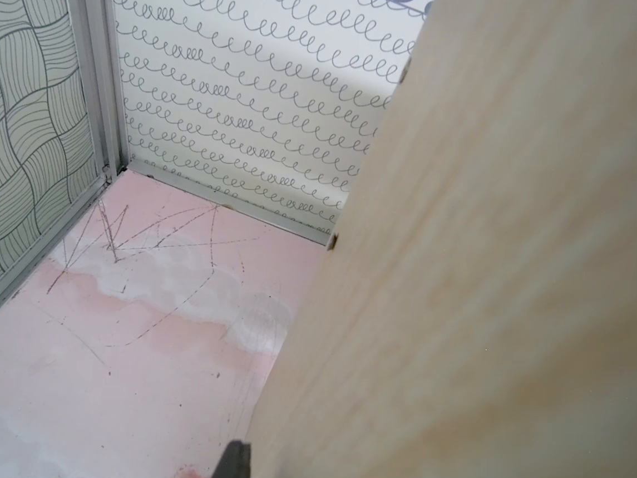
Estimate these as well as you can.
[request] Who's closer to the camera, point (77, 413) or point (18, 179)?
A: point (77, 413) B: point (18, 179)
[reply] A
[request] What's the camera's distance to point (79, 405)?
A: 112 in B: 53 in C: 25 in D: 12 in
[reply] D
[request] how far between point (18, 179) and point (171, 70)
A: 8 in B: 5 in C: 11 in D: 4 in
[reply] A
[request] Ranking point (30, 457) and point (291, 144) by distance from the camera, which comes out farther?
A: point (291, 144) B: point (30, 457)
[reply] A
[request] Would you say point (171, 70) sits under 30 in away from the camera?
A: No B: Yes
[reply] B
